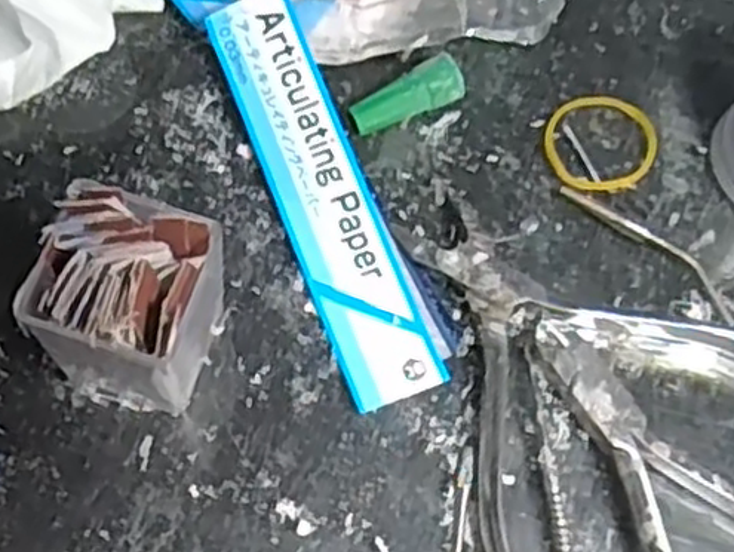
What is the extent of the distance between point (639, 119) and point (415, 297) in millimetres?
89

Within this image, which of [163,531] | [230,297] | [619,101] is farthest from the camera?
[619,101]

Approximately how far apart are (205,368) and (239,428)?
0.02 m

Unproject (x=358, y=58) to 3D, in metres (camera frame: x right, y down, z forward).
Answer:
(-0.003, -0.064, 0.283)

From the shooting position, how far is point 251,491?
231mm

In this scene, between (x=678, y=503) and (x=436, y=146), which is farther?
(x=436, y=146)

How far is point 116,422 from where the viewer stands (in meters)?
0.23

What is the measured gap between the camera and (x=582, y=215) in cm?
26.9

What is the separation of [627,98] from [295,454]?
0.473 feet

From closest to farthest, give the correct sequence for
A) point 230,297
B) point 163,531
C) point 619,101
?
point 163,531 < point 230,297 < point 619,101

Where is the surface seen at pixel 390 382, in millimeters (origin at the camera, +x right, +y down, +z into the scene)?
(6, 27, 240)

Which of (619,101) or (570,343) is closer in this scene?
(570,343)

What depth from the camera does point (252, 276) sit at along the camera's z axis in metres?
0.25

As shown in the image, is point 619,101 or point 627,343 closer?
point 627,343

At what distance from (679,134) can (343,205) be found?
0.341ft

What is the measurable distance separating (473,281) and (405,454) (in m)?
0.05

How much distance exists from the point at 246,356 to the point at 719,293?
128 millimetres

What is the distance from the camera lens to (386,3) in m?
0.29

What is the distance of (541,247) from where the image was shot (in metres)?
0.26

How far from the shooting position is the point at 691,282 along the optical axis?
0.26 meters

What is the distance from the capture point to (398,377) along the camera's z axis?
241 mm

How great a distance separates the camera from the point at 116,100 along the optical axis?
0.27 metres

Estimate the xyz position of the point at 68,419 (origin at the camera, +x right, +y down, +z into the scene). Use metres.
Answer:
(-0.074, 0.036, 0.234)
